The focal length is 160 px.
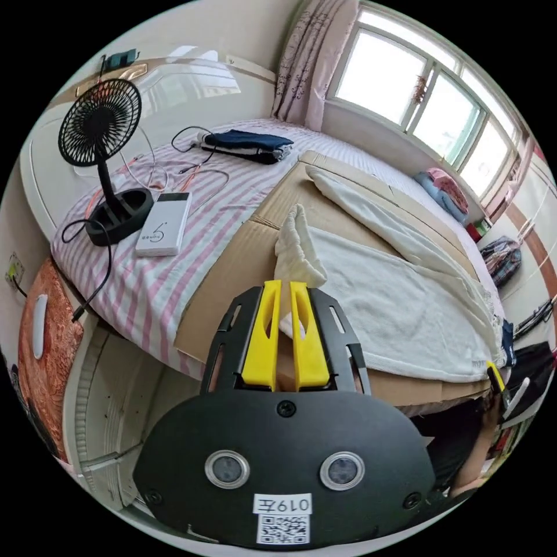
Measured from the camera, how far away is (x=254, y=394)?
0.051 metres

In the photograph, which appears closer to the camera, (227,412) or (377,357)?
(227,412)

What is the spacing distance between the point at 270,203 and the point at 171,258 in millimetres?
245

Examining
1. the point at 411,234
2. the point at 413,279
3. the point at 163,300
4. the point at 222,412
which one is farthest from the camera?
the point at 411,234

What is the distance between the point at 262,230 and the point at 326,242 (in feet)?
0.426

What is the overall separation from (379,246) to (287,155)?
1.969 ft

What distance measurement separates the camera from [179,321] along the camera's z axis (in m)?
0.201

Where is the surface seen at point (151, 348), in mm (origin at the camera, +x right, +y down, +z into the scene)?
(-204, 103, 196)

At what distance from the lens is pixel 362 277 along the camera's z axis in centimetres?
28.5

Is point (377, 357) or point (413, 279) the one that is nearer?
point (377, 357)

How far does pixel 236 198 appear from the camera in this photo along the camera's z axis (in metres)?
0.363

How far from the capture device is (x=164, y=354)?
0.649 feet

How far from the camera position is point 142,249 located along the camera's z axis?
0.220 meters

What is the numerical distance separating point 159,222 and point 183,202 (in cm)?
7.5

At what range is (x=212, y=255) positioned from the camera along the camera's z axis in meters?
0.270

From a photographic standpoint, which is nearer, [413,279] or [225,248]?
[225,248]

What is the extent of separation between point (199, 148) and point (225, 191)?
0.392 meters

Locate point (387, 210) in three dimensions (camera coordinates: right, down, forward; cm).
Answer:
(36.9, -24.8, 46.3)

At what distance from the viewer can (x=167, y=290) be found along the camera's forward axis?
215mm

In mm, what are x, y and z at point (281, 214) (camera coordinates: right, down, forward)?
(3, -148, 341)

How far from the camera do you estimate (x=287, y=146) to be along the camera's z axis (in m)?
0.551

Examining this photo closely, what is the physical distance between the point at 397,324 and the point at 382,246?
20.7 centimetres

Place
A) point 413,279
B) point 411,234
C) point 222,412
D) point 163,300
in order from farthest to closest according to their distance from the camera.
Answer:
point 411,234 > point 413,279 > point 163,300 > point 222,412
